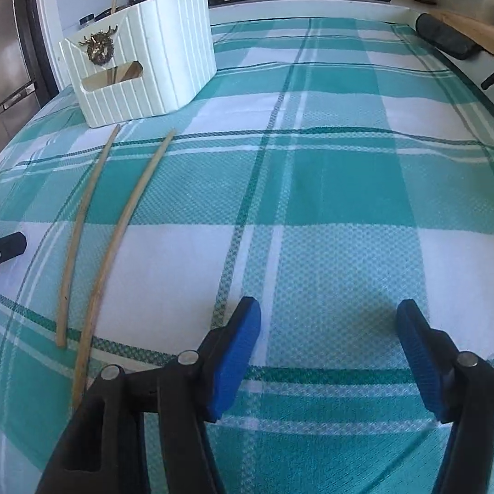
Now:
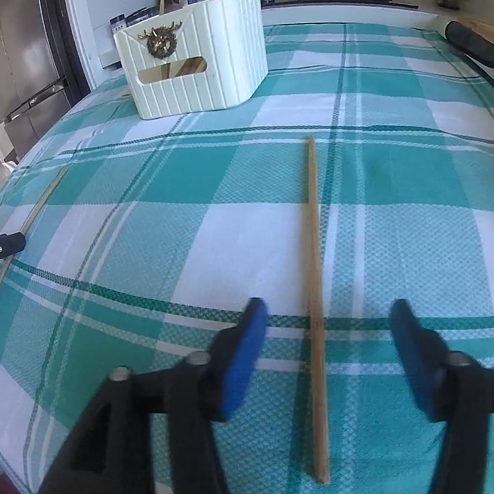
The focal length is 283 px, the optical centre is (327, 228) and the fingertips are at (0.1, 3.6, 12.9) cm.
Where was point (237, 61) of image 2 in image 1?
[174, 64]
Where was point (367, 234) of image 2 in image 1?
[281, 262]
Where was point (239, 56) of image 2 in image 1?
[177, 58]
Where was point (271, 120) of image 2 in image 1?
[204, 126]
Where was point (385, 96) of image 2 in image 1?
[335, 94]
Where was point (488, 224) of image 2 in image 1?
[437, 246]
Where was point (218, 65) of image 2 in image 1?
[153, 69]
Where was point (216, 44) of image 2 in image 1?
[151, 47]
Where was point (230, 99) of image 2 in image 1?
[168, 104]
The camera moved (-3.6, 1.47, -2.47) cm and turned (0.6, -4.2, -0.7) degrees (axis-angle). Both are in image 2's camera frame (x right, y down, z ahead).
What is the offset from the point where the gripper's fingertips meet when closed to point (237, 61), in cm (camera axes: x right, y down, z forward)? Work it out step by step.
Match in image 1: (174, 64)
Lens distortion: too large to triangulate
Depth: about 24.2 cm
Right of the camera: about -9.2 cm
Down from the camera: about -17.0 cm
From the fingertips = (right, down, depth) - fingertips = (-9.2, -17.0, 24.2) - (0.1, 3.6, 12.9) = (-9.3, -20.6, 11.3) cm
Between the fingers? no
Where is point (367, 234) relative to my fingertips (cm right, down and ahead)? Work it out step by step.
Match in image 1: (281, 262)
Lens distortion: small
With the camera's turn undone = (281, 262) rotated by (-0.6, 4.2, 0.7) degrees = (302, 264)
Shift in x = 302 - 367 = -65 px
Pixels from centre = 302 - 327 = -25 px
Depth = (focal length * move right - pixels from centre * move ahead) / shift = (283 * (-3.6) - (-25) * (-2.47)) / (-65) = (-1018.8 - 61.75) / (-65) = -1080.55 / (-65) = 16.6 cm
Right of the camera = (x - centre x) * depth / focal length = (367 - 327) * 16.6 / 283 = 2.3 cm
Down from the camera = (y - centre y) * depth / focal length = (234 - 228) * 16.6 / 283 = 0.4 cm
From the fingertips = (right, down, depth) - fingertips = (2.3, 0.4, 16.6) - (0.1, 3.6, 12.9) = (2.2, -3.2, 3.7) cm
Between the fingers? no
